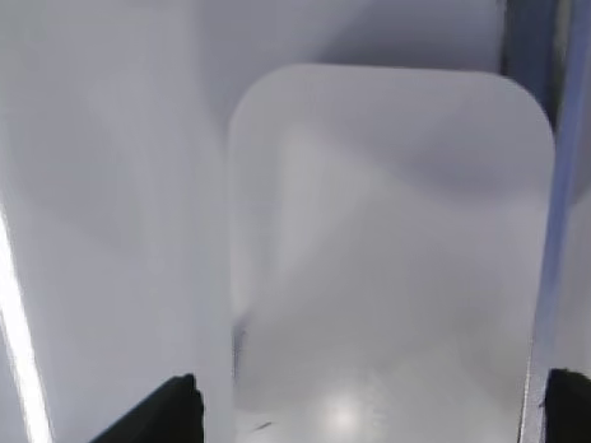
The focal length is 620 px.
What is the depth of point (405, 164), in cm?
11.9
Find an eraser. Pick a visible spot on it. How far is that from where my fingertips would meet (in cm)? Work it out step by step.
Where the fingertips would meet: pixel (370, 413), depth ≈ 12.1 cm
Eraser: pixel (385, 331), depth ≈ 12.8 cm
Forward = object depth - fingertip depth = 12.8 - 12.1 = 0.7 cm
Right of the fingertips ≈ 0.3 cm
Down from the fingertips ≈ -1.5 cm
Total distance = sqrt(forward^2 + right^2 + down^2) = sqrt(0.7^2 + 0.3^2 + (-1.5)^2) = 1.7 cm
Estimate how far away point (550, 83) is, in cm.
14.0
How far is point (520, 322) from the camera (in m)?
0.126
